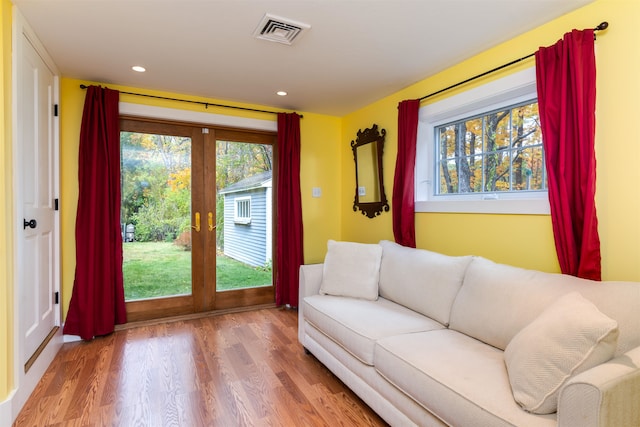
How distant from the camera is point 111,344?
9.37ft

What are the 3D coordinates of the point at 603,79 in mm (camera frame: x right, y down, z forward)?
(1572, -743, 1820)

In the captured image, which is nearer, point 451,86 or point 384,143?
point 451,86

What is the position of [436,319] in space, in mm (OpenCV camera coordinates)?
(748, 681, 2109)

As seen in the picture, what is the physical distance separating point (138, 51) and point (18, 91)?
825 millimetres

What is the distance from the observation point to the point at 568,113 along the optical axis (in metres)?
1.88

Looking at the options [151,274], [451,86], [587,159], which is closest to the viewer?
[587,159]

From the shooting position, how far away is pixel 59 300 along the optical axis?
9.36 ft

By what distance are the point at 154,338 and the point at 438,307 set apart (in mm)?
2484

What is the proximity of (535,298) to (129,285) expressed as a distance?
3.45 meters

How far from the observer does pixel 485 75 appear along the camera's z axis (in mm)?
2434

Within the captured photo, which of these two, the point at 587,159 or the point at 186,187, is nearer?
the point at 587,159

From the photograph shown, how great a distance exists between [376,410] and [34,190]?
2.70 m

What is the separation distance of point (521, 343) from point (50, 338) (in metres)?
3.21

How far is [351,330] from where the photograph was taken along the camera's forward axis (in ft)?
6.57

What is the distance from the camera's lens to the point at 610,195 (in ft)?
5.91

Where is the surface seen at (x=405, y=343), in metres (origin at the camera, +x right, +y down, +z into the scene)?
(0.46, 0.69, 1.75)

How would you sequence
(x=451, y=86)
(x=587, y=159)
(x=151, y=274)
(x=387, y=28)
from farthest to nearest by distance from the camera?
(x=151, y=274)
(x=451, y=86)
(x=387, y=28)
(x=587, y=159)

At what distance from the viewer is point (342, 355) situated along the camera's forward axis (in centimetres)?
210

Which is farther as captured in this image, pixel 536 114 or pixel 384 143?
pixel 384 143

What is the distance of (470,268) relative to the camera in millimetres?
2066

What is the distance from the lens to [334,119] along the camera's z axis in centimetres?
426

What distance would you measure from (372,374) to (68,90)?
345 cm
